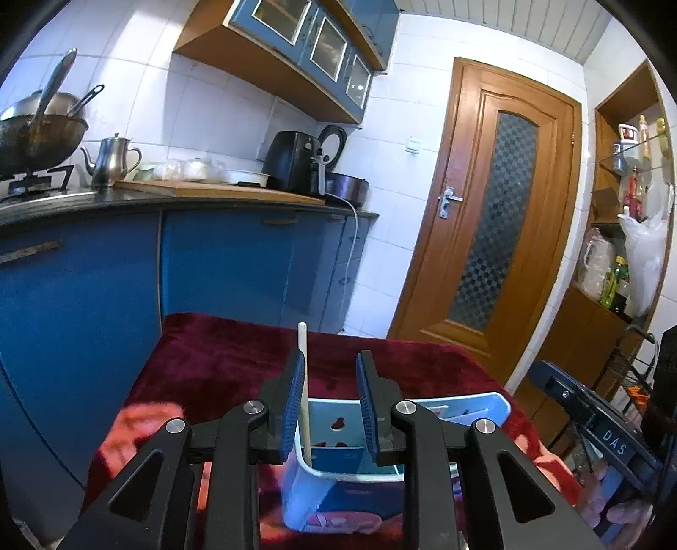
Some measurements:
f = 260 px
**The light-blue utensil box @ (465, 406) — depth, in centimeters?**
about 19.4 centimeters

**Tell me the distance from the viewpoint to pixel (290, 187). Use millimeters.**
about 1011 millimeters

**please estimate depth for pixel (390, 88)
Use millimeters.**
about 1218 millimeters

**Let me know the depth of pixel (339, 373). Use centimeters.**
about 36.6 centimeters

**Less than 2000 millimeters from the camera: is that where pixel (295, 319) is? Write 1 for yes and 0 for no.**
1

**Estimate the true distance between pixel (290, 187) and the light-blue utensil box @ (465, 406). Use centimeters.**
about 101.3 centimeters

